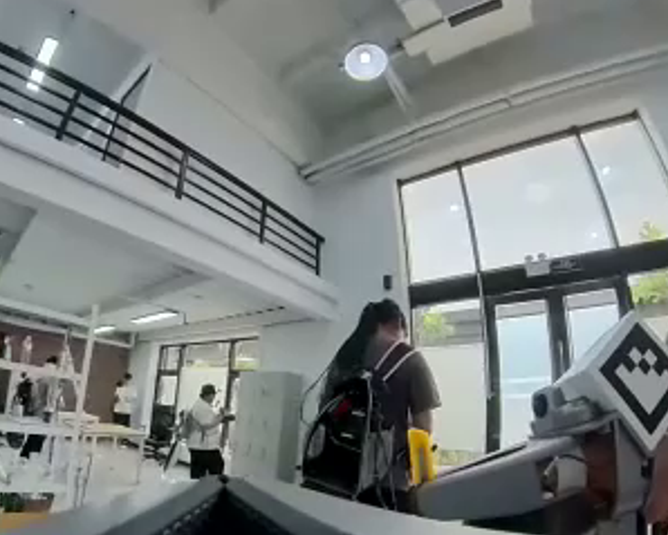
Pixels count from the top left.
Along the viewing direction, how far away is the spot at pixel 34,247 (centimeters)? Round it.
The depth is 260 centimeters.

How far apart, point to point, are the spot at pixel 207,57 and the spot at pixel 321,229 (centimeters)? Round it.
Close to 299 centimeters.

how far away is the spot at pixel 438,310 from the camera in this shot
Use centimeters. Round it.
I'd say 448 centimeters.

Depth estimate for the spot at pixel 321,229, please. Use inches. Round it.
Its depth is about 215 inches.

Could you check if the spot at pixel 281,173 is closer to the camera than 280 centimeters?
Nope.

